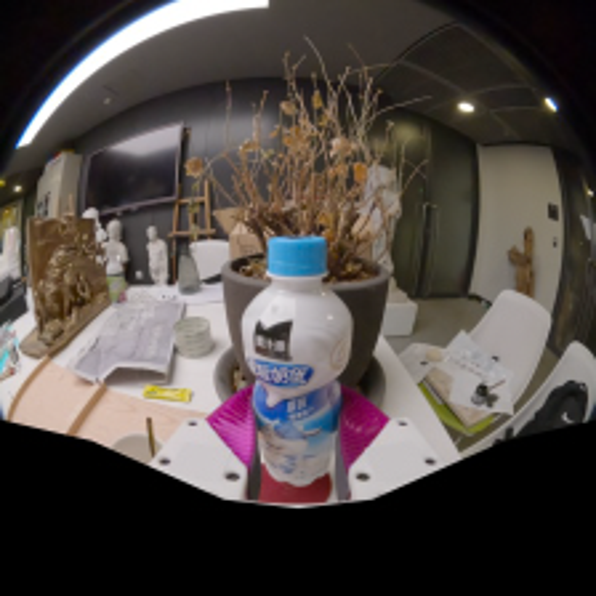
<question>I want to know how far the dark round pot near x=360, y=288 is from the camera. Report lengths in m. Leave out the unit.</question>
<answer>0.228</answer>
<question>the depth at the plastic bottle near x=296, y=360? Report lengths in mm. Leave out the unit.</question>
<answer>89</answer>
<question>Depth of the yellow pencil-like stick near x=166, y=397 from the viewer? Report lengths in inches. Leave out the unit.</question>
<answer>11.9</answer>
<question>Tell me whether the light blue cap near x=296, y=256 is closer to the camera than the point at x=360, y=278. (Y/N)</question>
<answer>Y.</answer>
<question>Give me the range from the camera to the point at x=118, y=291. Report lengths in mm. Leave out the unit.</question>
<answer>601</answer>
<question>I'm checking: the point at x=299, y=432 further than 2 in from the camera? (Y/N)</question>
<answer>Y.</answer>
